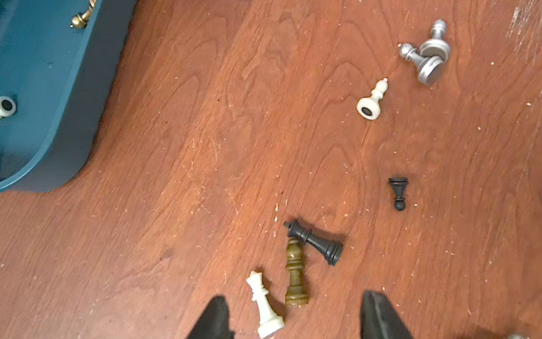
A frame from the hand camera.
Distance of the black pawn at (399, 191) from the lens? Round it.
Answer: I'd estimate 0.29 meters.
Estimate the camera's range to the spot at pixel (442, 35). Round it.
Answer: I'd estimate 0.31 meters.
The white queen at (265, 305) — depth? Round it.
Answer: 0.29 meters or so.
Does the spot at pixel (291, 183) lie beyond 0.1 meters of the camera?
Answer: yep
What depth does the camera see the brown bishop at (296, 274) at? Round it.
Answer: Its depth is about 0.29 meters.
